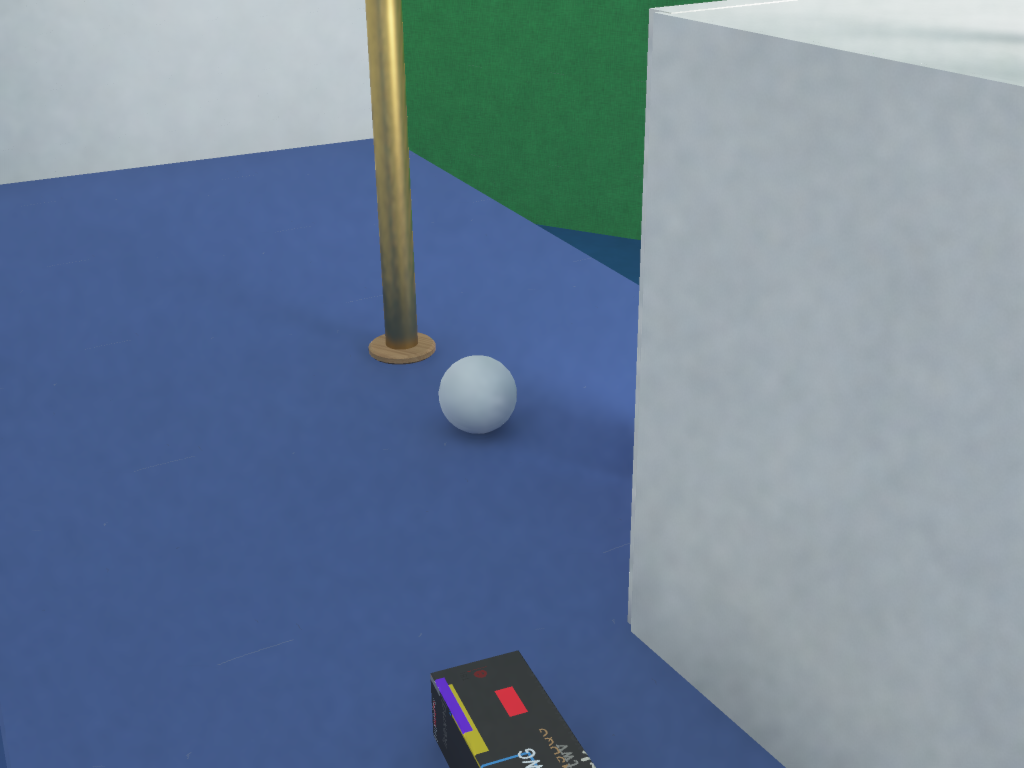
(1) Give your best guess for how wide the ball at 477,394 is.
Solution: 0.055 m
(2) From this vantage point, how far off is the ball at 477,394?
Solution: Estimated at 0.852 m.
